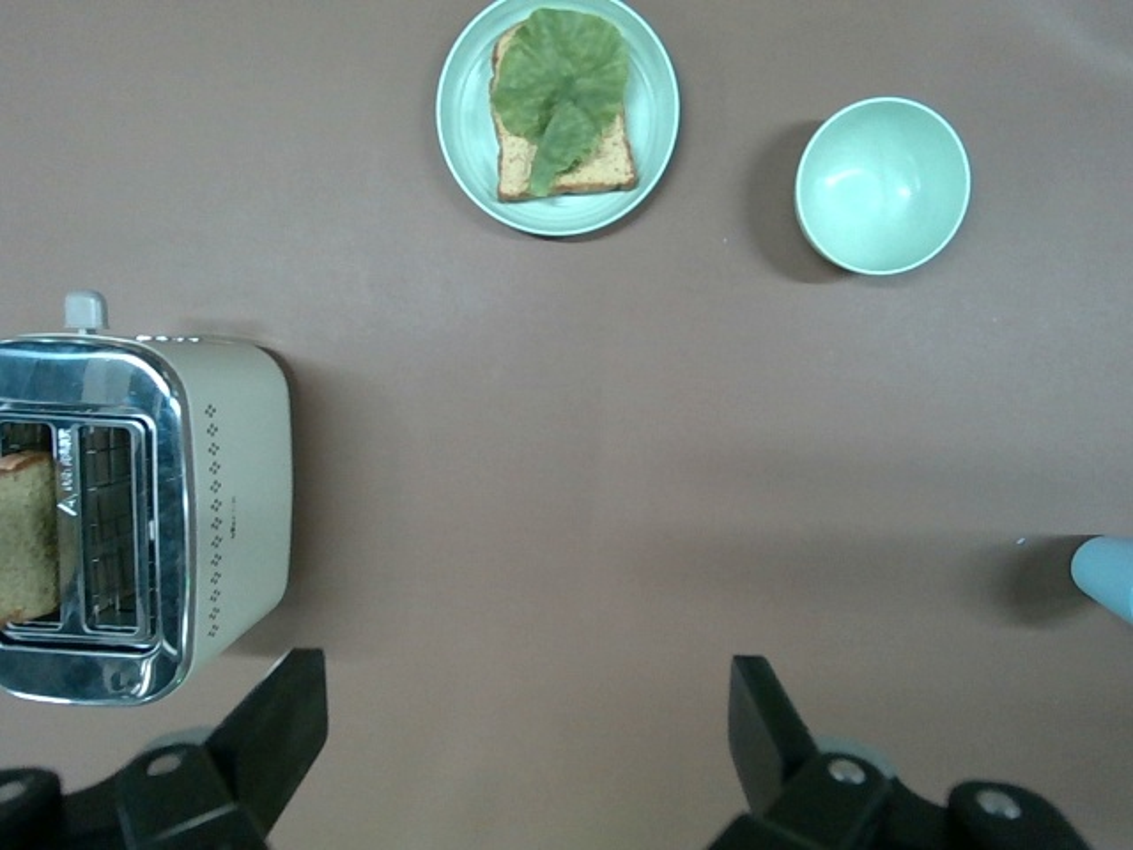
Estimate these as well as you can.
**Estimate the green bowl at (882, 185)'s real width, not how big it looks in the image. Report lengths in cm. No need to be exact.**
roughly 13 cm

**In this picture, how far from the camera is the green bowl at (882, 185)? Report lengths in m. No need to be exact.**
roughly 0.57 m

